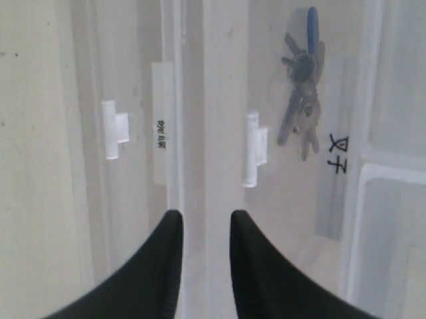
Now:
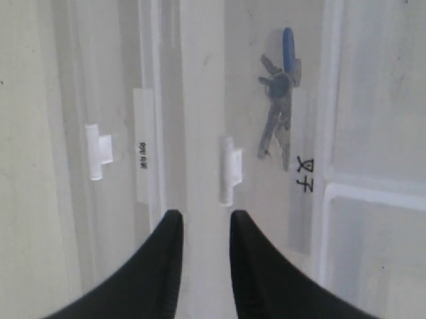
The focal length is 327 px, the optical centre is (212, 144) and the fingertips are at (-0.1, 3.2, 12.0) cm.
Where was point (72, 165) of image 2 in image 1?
[88, 143]
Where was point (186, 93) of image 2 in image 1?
[208, 70]
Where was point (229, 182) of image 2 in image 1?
[253, 162]
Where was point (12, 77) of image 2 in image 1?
[27, 51]
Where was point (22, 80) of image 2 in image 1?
[37, 54]
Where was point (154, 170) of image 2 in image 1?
[172, 150]
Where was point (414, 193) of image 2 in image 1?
out of view
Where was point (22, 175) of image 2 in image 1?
[36, 153]
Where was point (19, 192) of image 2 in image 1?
[32, 170]
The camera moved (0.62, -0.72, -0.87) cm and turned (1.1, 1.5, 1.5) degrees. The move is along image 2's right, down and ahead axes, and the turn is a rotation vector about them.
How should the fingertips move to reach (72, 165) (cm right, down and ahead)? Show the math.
In image 1: (88, 143)
Lens distortion: small
With the camera's turn undone = (88, 143) rotated by (-1.1, -1.5, -1.5) degrees = (78, 153)
Shift in y = 153 - 165 = -12 px
Pixels from centre = 153 - 144 = 9 px
Depth = (focal length × move down - pixels from centre × move ahead) / shift = (327 × (-0.72) - 9 × (-0.87)) / (-12) = (-235.44 - (-7.83)) / (-12) = -227.61 / (-12) = 19.0 cm
Right of the camera = (x - centre x) × depth / focal length = (72 - 212) × 19.0 / 327 = -8.1 cm
Down from the camera = (y - centre y) × depth / focal length = (165 - 144) × 19.0 / 327 = 1.2 cm
Offset = (right, down, depth) - fingertips = (-8.1, 1.2, 19.0) - (-0.1, 3.2, 12.0) = (-8.0, -2.0, 7.0) cm
Is that point where the fingertips would close? no
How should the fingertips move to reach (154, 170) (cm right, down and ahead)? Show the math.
In image 1: (172, 150)
Lens distortion: small
With the camera's turn undone = (172, 150) rotated by (-1.1, -1.5, -1.5) degrees = (164, 157)
Shift in y = 157 - 170 = -13 px
Pixels from centre = 157 - 144 = 13 px
Depth = (focal length × move down - pixels from centre × move ahead) / shift = (327 × (-0.72) - 13 × (-0.87)) / (-13) = (-235.44 - (-11.31)) / (-13) = -224.13 / (-13) = 17.2 cm
Right of the camera = (x - centre x) × depth / focal length = (154 - 212) × 17.2 / 327 = -3.1 cm
Down from the camera = (y - centre y) × depth / focal length = (170 - 144) × 17.2 / 327 = 1.4 cm
Offset = (right, down, depth) - fingertips = (-3.1, 1.4, 17.2) - (-0.1, 3.2, 12.0) = (-3.0, -1.8, 5.2) cm
Is that point where the fingertips would close? no
